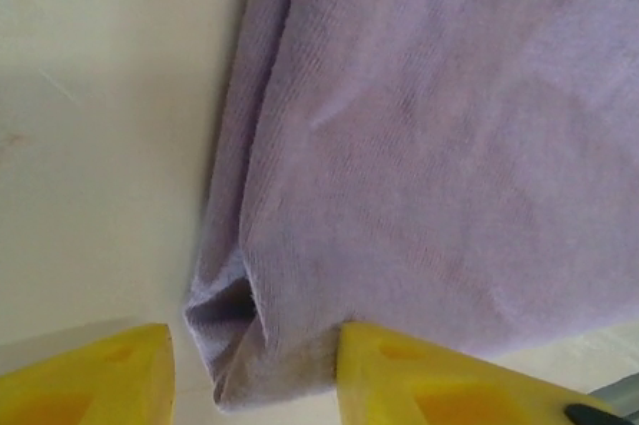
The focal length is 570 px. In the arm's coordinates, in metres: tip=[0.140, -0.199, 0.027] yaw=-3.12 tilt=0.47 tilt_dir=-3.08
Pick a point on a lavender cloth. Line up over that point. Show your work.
Lavender cloth: pixel (460, 156)
Going straight down, the gripper lands at: (255, 351)
Gap right in the picture ≈ 0.046 m
Gap up in the picture ≈ 0.022 m
Picture right, in the arm's axes = (cos(yaw), sin(yaw)) = (cos(-3.12), sin(-3.12)) = (-1.000, -0.022)
Picture up, in the arm's axes = (-sin(yaw), cos(yaw)) = (0.022, -1.000)
Move = gap right × picture right + gap up × picture up = 0.046 × (-1.000, -0.022) + 0.022 × (0.022, -1.000) = (-0.046, -0.023) m
Target = tip + move = (0.140, -0.199) + (-0.046, -0.023) = (0.094, -0.222) m
Length of the move = √((-0.046)² + (-0.023)²) = 0.051 m
Lined up already (within 0.02 m)? 0.051 ≥ 0.02, so no
